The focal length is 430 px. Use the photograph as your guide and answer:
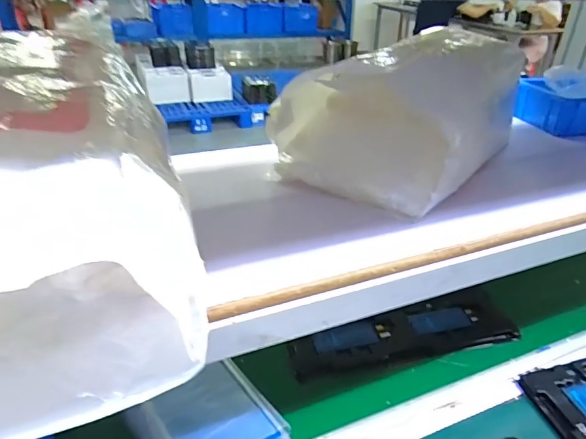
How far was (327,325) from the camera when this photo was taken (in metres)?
0.39

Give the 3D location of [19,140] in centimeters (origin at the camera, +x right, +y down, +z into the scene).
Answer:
(-15.0, -4.3, 25.0)

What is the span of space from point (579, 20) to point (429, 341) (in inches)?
25.01

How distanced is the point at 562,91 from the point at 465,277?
18.66 inches

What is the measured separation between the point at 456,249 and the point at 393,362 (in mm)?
241

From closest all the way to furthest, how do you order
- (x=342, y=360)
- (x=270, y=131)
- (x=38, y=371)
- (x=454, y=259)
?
1. (x=38, y=371)
2. (x=454, y=259)
3. (x=270, y=131)
4. (x=342, y=360)

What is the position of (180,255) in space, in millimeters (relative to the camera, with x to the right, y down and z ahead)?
(-71, 23, 283)

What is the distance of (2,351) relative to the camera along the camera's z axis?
0.820 feet

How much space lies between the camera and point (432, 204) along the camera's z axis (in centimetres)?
42.9

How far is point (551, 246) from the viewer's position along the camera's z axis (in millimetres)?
444

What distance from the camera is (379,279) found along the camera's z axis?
1.283ft

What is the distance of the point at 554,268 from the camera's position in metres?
0.70

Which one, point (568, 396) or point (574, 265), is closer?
point (568, 396)

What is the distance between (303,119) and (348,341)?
308 millimetres

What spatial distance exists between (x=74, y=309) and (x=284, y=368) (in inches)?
14.03

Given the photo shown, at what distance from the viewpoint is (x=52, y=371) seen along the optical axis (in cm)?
26.4

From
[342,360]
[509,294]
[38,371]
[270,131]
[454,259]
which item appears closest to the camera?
[38,371]

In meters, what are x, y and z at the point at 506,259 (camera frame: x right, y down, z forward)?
(0.222, 0.041, 0.438)

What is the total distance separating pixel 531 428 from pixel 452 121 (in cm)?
37.8

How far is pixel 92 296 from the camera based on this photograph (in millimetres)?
275

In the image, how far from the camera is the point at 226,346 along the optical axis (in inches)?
13.72

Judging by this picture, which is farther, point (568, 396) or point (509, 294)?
point (509, 294)
